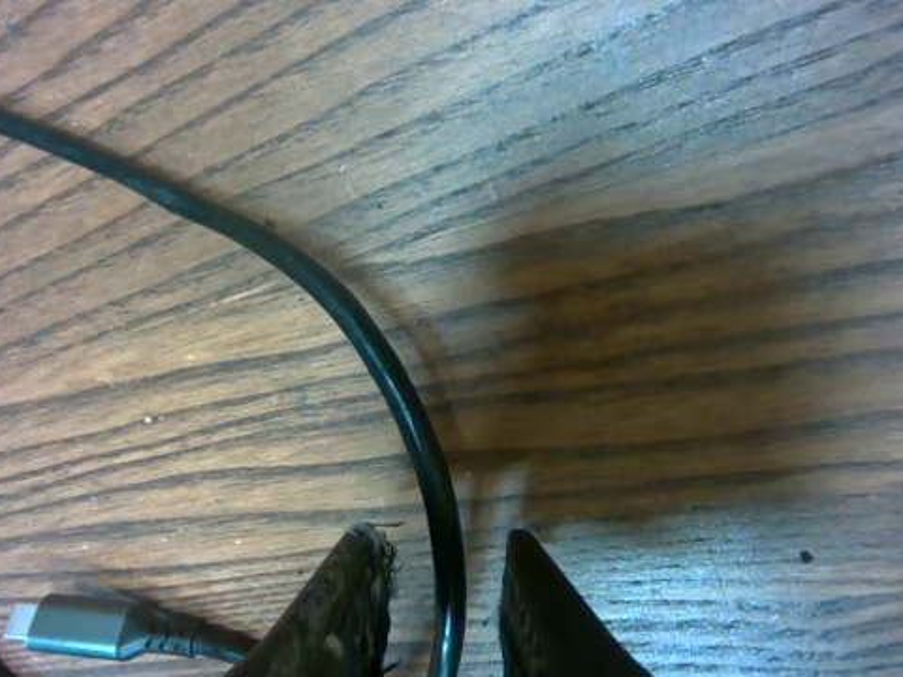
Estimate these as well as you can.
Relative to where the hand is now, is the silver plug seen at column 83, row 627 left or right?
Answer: Pretty sure it's left.
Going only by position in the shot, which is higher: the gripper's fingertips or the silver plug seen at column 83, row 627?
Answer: The gripper's fingertips are higher in the shot.
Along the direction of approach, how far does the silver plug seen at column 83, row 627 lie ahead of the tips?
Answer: Approximately 21 mm.
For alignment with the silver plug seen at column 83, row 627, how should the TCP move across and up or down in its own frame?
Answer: It's 81 mm to the left and 42 mm down in the gripper's frame.
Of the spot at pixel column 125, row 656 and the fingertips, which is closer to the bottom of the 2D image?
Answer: The spot at pixel column 125, row 656 is closer to the bottom edge than the fingertips.
